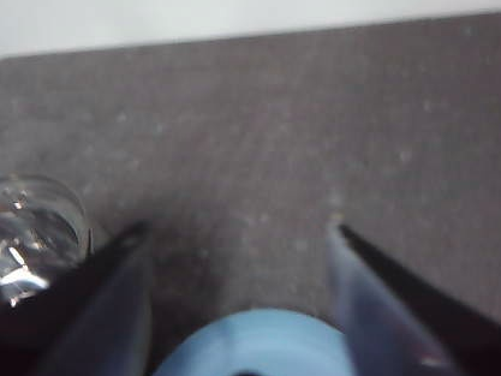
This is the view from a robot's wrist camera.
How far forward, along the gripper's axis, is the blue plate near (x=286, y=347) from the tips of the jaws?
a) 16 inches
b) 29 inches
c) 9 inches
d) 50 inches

c

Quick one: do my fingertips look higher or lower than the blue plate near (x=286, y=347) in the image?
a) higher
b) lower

a

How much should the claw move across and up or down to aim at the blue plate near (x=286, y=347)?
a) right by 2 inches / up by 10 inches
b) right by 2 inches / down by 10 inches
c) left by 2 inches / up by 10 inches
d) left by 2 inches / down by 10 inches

b

